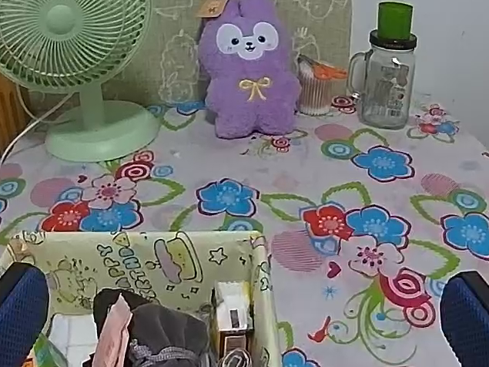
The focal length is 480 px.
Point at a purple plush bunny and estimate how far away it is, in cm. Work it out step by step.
Pixel: (246, 47)
Edges: (206, 72), (290, 59)
Span in pixels = √((290 − 206)² + (72 − 59)²) = 85 px
True span ≈ 12.5 cm
Depth = focal length × true span ÷ span in pixels = 480 × 12.5 ÷ 85 = 70.6 cm
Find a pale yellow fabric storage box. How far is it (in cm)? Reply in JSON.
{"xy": [174, 269], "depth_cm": 35.2}
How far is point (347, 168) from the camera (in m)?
0.612
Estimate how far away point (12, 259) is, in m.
0.322
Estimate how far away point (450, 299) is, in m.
0.103
